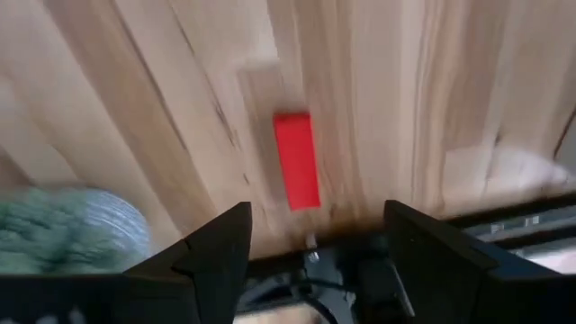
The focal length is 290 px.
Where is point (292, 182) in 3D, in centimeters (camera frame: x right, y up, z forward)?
(-0.1, -1.6, 25.2)

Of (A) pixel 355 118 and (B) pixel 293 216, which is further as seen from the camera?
(B) pixel 293 216

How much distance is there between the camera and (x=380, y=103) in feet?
0.774

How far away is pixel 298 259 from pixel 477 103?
22.9 centimetres

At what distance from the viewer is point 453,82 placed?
232 millimetres

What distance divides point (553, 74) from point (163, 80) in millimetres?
308

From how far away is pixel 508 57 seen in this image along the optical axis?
225 millimetres

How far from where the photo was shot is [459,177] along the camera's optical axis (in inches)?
11.45

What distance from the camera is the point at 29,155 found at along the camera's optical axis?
0.228 metres

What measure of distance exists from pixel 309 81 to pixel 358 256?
185 millimetres

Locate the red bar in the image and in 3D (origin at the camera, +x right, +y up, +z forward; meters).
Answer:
(296, 160), at (0.003, 0.002, 0.241)

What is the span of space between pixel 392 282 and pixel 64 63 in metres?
0.308

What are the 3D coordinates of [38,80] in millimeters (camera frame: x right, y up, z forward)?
(-175, 57, 198)

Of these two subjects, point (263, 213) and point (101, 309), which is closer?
point (101, 309)

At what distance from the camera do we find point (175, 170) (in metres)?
0.250

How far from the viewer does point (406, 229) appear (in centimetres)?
8.7

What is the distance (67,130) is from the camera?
22.0 cm

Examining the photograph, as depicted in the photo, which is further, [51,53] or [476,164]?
[476,164]
